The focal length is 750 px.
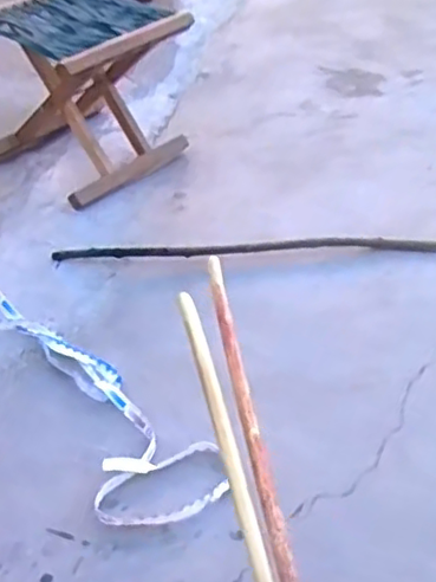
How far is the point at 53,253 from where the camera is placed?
1234 millimetres

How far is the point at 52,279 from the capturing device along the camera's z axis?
1190 mm

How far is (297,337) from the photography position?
3.597ft

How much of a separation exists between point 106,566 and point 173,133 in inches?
36.85

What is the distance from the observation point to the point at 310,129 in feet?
5.145

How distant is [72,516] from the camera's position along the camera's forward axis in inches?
33.80

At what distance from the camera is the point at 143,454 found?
3.016 ft

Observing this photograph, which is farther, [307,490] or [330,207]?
[330,207]

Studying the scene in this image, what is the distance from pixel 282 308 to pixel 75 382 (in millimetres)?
332

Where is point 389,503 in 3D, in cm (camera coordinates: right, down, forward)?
(21.0, 26.1, 91.0)

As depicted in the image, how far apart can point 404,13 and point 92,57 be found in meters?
1.118

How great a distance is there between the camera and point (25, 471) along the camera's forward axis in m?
0.906

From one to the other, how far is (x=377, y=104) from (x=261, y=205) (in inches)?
17.95

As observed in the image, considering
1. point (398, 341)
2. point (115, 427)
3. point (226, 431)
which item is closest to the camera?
point (226, 431)

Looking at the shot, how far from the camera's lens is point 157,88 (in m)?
1.649

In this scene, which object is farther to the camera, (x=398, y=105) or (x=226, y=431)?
(x=398, y=105)

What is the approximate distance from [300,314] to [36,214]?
0.509 meters

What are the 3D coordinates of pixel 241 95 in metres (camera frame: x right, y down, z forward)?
(0.050, -0.421, 1.666)

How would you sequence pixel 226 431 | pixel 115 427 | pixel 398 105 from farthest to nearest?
pixel 398 105 > pixel 115 427 > pixel 226 431

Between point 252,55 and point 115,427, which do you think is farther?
point 252,55

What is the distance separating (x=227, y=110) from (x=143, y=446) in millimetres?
907

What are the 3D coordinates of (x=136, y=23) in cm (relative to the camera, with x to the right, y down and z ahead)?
(-13.7, -44.3, 128.0)

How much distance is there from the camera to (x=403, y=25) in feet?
6.395
